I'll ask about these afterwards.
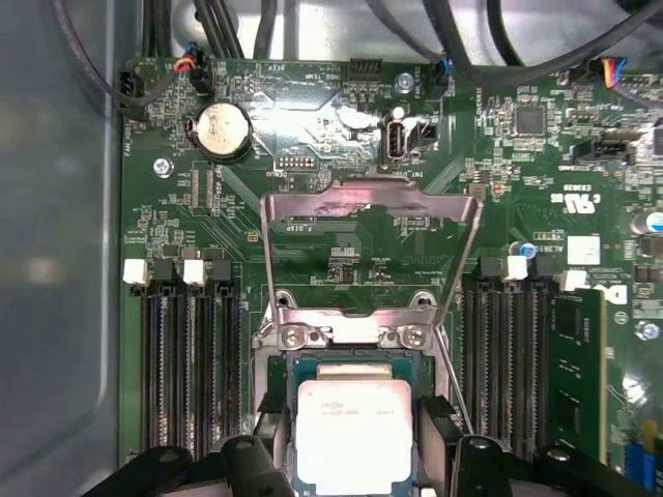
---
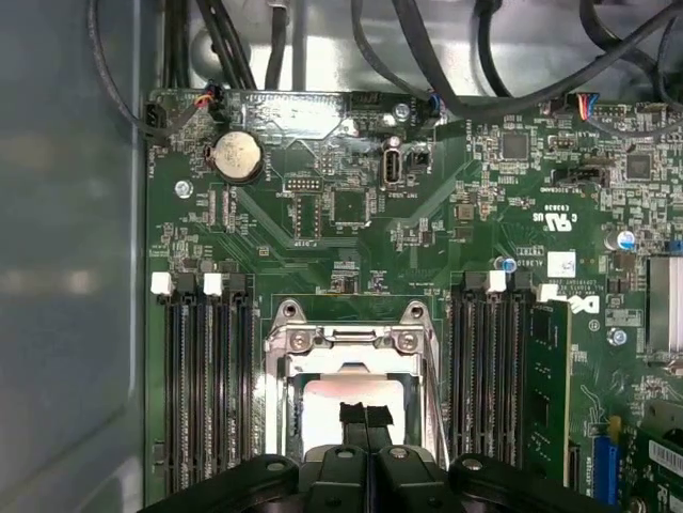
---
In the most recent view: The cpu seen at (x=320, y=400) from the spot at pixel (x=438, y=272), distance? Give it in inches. 3.0 in
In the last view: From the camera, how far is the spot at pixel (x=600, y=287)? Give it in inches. 7.6 in
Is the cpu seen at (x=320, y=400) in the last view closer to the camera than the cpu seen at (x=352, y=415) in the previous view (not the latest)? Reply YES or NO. NO
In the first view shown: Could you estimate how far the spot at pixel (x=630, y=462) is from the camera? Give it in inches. 6.5 in
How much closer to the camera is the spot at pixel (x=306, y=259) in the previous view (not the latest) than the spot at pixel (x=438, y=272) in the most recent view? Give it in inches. 1.1 in
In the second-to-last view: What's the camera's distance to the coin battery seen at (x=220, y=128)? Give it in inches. 6.2 in
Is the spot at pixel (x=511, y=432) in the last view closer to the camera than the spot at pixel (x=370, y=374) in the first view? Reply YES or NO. NO
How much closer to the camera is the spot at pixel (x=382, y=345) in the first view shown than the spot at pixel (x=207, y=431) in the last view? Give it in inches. 1.1 in
